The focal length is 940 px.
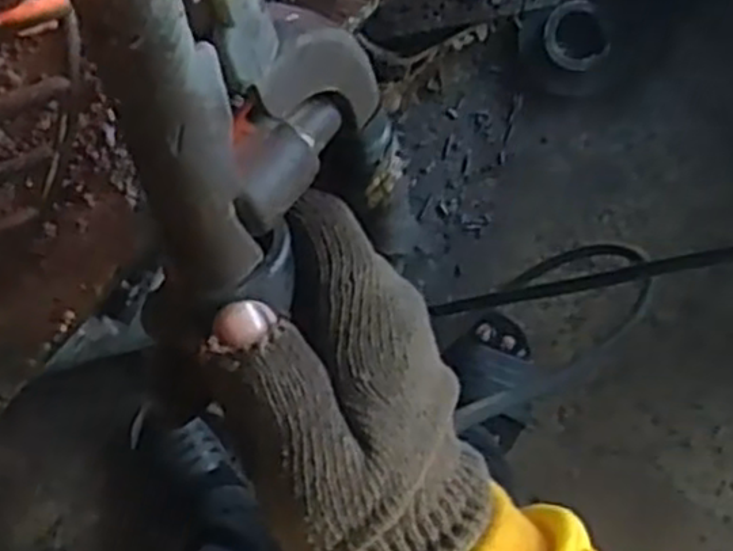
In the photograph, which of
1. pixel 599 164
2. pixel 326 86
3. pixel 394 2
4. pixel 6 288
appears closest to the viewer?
pixel 326 86

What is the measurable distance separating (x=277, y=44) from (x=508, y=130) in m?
0.99

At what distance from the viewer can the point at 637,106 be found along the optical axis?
117.1 cm

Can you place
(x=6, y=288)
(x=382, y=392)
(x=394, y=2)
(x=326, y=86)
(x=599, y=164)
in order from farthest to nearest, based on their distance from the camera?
(x=599, y=164) → (x=394, y=2) → (x=6, y=288) → (x=382, y=392) → (x=326, y=86)

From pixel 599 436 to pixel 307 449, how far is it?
105.7 cm

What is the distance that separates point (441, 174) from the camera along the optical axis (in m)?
1.21

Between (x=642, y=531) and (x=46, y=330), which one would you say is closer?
(x=46, y=330)

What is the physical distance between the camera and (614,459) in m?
1.24

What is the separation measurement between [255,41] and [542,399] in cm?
105.7

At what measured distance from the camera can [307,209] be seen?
0.28m

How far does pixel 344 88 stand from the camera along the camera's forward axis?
0.838 feet

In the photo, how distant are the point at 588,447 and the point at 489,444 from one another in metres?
0.18

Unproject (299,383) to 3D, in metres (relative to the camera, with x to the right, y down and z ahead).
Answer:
(-0.018, 0.030, 0.255)

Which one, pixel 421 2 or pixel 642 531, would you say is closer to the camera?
pixel 421 2

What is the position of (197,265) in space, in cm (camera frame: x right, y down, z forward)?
(-4.5, -0.3, 25.0)

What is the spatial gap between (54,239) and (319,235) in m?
0.10

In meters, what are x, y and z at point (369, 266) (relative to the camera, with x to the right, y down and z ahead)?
(0.001, -0.003, 0.282)

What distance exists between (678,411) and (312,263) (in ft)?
3.41

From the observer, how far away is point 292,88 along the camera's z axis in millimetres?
235

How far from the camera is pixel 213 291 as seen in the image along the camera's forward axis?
255 millimetres

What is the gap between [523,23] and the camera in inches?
45.46

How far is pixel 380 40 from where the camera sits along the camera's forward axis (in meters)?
0.99

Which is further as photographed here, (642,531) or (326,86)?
(642,531)
